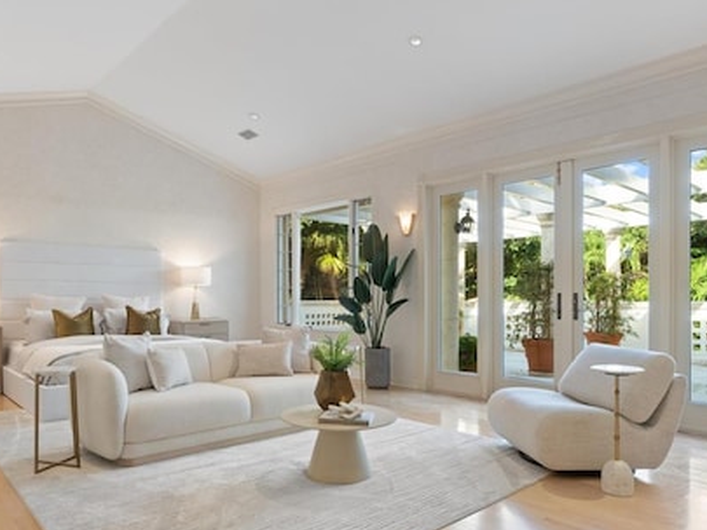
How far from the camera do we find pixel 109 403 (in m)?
3.17

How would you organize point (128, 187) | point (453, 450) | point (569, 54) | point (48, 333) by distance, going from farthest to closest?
point (128, 187) > point (48, 333) > point (569, 54) > point (453, 450)

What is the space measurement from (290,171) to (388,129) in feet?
6.41

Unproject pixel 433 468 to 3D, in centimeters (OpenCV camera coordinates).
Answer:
(47, 121, 331)

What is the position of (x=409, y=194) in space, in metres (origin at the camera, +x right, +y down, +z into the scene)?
(0.59, -0.76, 6.33)

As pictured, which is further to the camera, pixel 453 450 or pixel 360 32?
pixel 360 32

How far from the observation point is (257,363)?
4.28m

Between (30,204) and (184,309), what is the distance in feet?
7.30

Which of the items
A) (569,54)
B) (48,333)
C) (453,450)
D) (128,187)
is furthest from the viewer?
(128,187)

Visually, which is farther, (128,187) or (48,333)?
(128,187)

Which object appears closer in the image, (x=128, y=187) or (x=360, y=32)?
(x=360, y=32)

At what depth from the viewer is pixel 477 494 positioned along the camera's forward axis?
2919mm

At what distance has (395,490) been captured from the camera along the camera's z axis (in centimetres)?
291

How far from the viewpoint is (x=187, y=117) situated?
22.1 feet

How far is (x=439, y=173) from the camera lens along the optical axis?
606 centimetres

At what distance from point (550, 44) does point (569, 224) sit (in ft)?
4.93

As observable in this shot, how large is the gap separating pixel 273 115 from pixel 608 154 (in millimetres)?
3396

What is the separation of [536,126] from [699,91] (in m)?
1.26

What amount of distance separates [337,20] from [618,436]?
3588mm

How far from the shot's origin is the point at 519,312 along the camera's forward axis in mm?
5478

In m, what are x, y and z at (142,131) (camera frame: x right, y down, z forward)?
(-2.71, -1.69, 7.14)

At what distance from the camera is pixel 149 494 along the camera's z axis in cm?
276

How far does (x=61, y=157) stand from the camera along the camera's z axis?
21.2 ft
